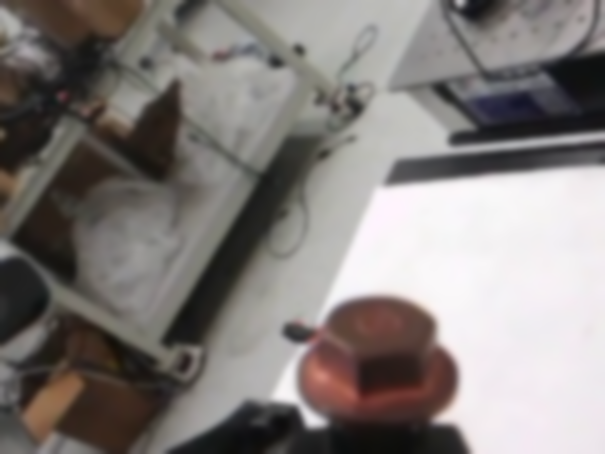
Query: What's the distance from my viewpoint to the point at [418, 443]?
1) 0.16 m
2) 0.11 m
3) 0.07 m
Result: 2) 0.11 m
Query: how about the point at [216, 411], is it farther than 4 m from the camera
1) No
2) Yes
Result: 1) No
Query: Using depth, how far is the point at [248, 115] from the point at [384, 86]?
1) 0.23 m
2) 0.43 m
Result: 2) 0.43 m
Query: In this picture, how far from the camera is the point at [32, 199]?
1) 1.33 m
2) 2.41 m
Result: 2) 2.41 m
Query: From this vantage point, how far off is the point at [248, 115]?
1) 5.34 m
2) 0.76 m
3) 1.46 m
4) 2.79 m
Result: 4) 2.79 m
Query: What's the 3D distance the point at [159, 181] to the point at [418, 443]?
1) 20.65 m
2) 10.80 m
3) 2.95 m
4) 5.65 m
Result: 3) 2.95 m
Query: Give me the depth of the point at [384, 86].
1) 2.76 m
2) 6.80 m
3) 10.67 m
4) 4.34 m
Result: 1) 2.76 m
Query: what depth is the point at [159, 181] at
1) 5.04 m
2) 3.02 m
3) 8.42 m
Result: 2) 3.02 m
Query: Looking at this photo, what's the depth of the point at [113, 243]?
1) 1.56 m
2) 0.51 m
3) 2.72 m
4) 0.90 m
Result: 3) 2.72 m
